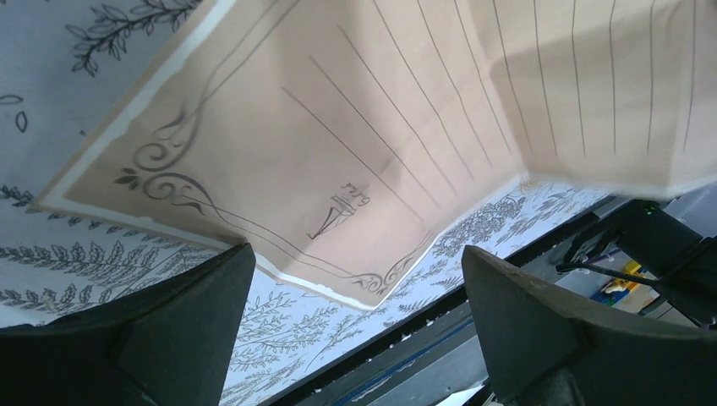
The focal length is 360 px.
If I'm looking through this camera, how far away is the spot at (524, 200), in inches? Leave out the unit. 10.3
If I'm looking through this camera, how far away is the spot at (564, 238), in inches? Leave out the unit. 14.8
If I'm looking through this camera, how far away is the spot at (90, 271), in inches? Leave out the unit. 4.7
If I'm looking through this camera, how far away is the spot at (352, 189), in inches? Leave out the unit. 6.2
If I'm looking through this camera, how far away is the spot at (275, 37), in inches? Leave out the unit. 4.0
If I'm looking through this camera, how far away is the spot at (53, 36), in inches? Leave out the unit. 3.1
